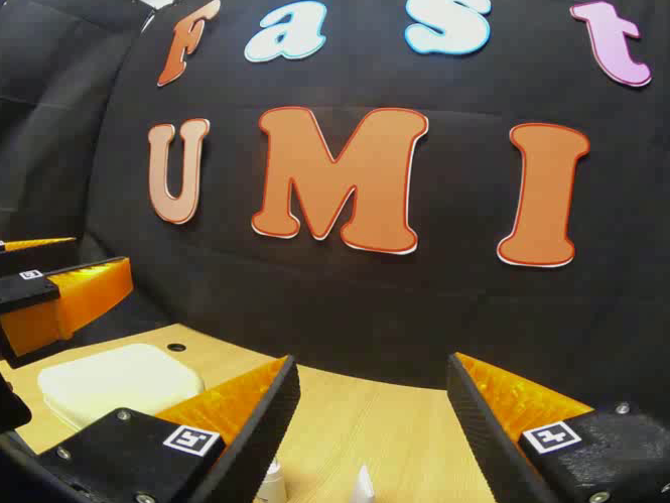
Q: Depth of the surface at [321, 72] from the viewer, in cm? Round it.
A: about 60 cm
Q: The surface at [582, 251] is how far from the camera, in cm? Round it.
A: about 48 cm
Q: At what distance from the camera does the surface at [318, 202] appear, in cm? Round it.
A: about 63 cm
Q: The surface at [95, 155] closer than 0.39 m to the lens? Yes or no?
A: no
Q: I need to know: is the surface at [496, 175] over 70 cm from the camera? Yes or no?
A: no
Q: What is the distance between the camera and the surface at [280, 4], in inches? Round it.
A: about 24 in
